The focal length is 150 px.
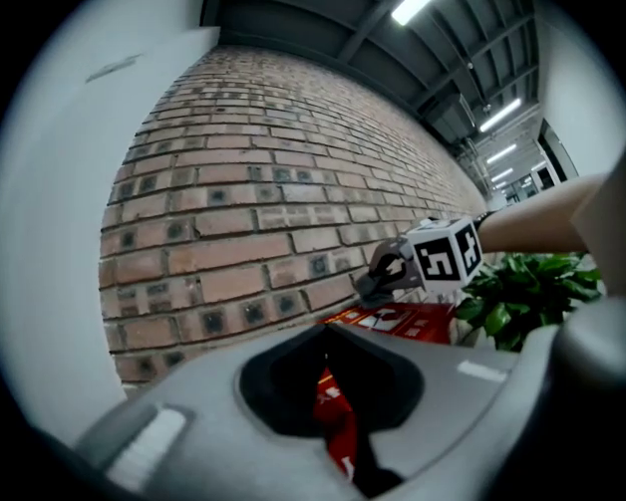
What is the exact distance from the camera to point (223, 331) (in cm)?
22.3

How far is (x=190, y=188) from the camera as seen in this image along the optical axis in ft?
0.845

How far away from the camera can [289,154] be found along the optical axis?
0.380 meters

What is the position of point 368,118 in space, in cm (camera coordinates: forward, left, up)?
(71.9, -33.6, 82.7)

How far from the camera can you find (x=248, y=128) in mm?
354

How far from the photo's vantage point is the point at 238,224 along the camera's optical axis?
282 mm

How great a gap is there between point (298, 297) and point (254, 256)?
0.382 feet

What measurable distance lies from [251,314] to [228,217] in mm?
191

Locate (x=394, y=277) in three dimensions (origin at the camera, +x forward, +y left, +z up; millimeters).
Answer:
(257, -151, -51)

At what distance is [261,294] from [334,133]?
614mm

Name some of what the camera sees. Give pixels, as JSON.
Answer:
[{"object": "green plant", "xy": [526, 296]}]

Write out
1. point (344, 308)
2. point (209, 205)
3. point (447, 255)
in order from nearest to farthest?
point (447, 255) < point (209, 205) < point (344, 308)

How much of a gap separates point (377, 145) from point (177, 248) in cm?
85.6

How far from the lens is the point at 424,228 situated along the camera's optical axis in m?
0.157

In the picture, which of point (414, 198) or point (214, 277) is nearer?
point (214, 277)

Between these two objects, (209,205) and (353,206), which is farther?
(353,206)

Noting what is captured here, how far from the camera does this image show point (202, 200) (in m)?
0.263

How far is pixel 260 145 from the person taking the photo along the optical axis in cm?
35.2
